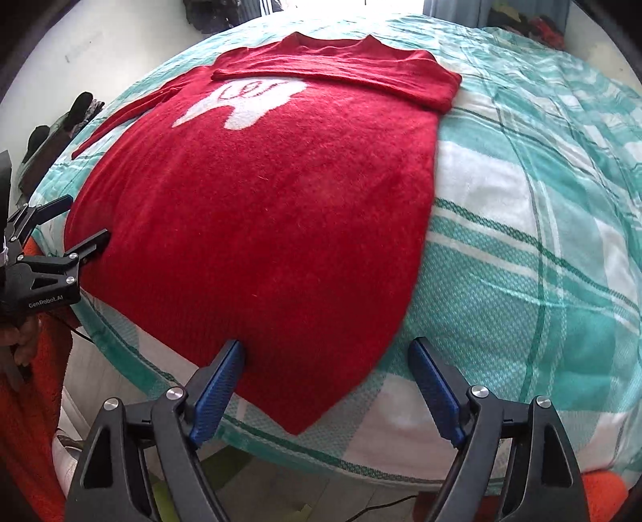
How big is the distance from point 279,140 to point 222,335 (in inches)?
4.72

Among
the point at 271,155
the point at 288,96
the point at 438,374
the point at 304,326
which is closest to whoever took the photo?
the point at 438,374

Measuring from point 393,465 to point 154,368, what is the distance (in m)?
0.179

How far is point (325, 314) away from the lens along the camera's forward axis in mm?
100

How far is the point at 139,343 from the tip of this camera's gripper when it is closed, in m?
0.146

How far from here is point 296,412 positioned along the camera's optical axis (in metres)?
0.108

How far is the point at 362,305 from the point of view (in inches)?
3.97

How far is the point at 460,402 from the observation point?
6.4cm

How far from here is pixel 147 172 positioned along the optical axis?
5.81 inches

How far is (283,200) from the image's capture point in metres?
0.120

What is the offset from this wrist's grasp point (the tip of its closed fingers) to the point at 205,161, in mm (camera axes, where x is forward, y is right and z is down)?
(8, -80, -112)

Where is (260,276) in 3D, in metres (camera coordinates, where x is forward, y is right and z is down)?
(0.108, -0.029, 0.000)

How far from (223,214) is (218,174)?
0.105 ft

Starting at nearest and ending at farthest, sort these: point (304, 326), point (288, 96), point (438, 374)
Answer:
1. point (438, 374)
2. point (304, 326)
3. point (288, 96)

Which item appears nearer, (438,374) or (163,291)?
(438,374)

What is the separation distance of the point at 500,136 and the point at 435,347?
217mm

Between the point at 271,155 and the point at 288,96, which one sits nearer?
the point at 271,155

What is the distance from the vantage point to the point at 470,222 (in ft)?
0.384

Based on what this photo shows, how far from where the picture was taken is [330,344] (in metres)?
0.099

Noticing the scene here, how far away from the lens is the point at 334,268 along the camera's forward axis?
0.342 feet

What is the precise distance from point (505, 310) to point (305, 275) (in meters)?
0.100

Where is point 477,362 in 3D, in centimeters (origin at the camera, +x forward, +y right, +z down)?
(9.3, 7.0, 3.9)

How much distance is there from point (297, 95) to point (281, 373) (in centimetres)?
21.3

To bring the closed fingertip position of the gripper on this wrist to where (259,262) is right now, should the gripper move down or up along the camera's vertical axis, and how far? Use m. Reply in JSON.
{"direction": "up", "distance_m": 0.043}

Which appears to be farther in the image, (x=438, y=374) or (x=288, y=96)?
(x=288, y=96)

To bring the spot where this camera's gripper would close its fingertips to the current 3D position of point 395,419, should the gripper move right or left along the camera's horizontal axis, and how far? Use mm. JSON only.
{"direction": "right", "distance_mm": 31}

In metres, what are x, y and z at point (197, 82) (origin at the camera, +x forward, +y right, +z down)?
(0.248, -0.192, -0.292)
